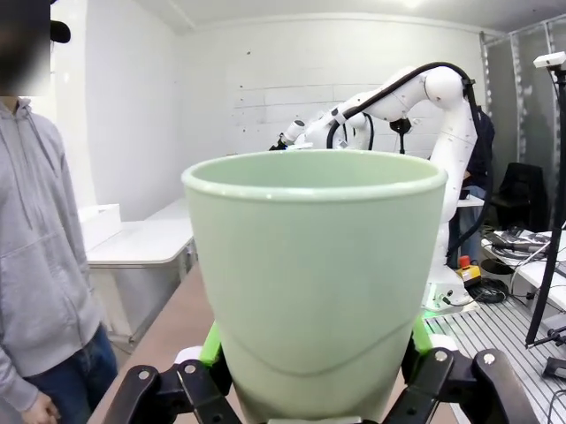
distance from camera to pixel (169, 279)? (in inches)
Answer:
about 111 in
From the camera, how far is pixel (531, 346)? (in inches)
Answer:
about 21 in
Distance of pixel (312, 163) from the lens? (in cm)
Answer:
about 13 cm
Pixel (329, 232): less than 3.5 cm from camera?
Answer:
no
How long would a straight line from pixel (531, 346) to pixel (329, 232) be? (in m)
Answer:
about 0.79 m
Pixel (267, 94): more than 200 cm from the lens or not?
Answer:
yes
